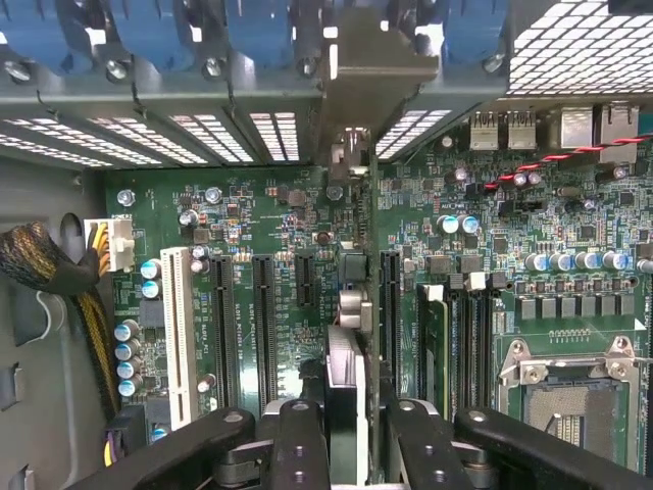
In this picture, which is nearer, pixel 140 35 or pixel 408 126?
pixel 140 35

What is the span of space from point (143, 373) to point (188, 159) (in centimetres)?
10.7

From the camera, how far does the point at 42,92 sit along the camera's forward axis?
0.278ft

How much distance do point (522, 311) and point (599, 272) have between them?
0.154 ft

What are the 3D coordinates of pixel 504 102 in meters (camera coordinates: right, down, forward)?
(0.075, -0.062, 0.168)

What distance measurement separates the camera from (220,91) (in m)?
0.087

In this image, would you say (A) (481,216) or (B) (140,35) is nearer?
(B) (140,35)

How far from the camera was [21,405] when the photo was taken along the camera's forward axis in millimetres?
144

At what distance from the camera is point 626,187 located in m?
0.203

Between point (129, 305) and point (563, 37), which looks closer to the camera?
point (563, 37)

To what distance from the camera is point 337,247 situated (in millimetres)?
198

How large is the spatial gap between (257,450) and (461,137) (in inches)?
6.29

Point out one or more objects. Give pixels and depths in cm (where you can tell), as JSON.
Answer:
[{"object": "gpu", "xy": [347, 378]}, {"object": "bare processor socket", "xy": [571, 398], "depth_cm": 20.8}]

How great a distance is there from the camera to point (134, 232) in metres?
0.193

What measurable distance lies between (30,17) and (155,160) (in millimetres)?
103

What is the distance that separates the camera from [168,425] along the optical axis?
0.646ft

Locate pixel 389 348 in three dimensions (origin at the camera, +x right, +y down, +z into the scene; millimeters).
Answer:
(31, 49, 198)

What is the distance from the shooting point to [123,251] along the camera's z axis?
0.181 meters
